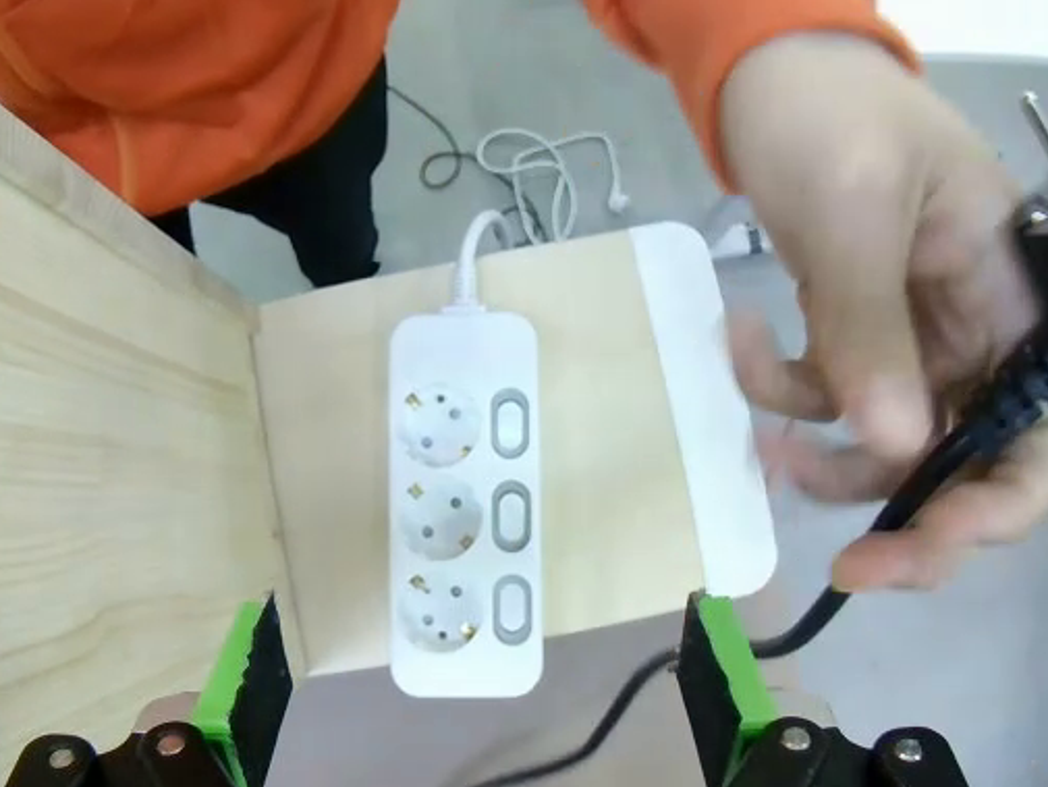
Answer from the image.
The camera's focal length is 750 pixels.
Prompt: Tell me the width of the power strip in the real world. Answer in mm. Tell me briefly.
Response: The power strip has a width of 67 millimetres.

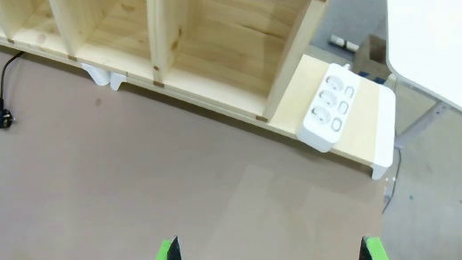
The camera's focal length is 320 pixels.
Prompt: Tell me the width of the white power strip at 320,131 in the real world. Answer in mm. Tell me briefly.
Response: The white power strip at 320,131 has a width of 69 millimetres.

